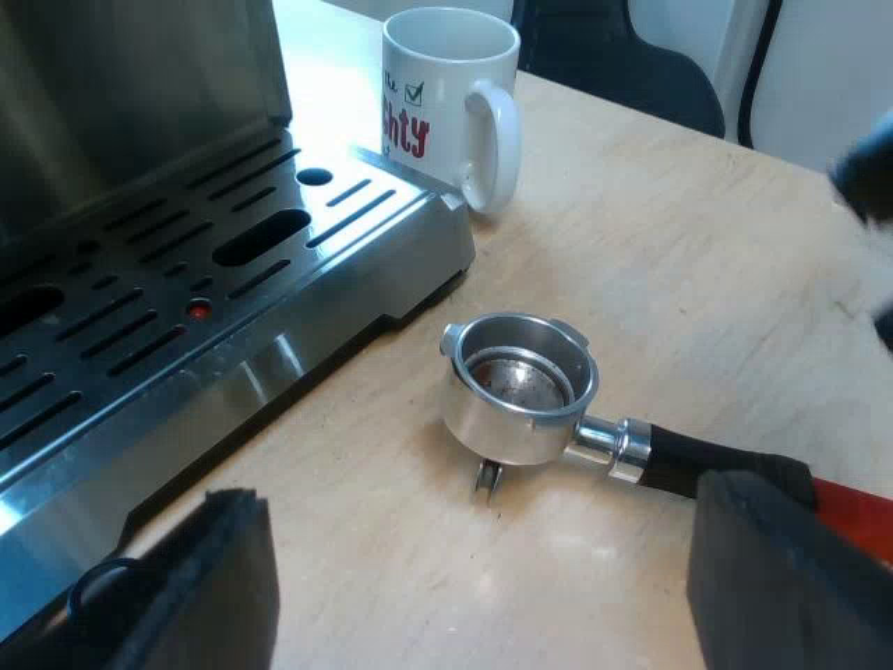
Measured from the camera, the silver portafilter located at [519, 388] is 35 cm away.
